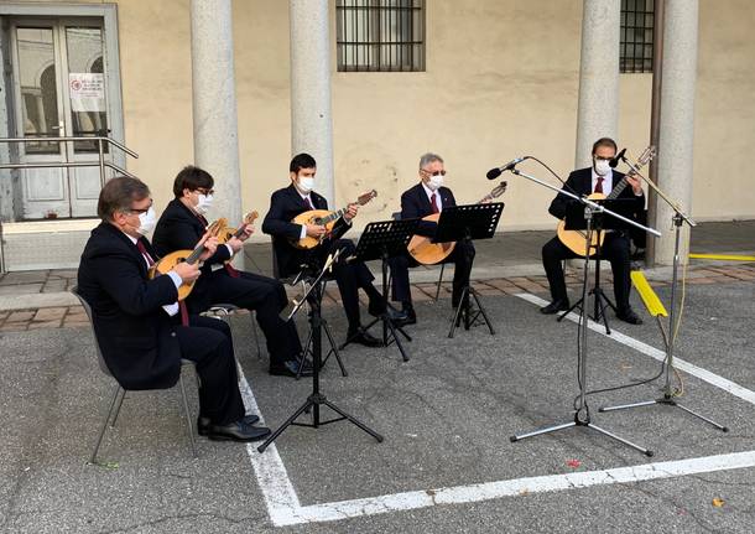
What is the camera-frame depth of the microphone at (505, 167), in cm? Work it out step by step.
Opposite edges: (486, 177), (529, 157)
Physical size parallel to the image plane: about 27.4 cm
Size in the image = sqrt((529 - 486)^2 + (177 - 157)^2) = 47 px
Focal length: about 780 px
Depth = focal length * physical size / size in the image = 780 * 27.4 / 47 = 454.7 cm
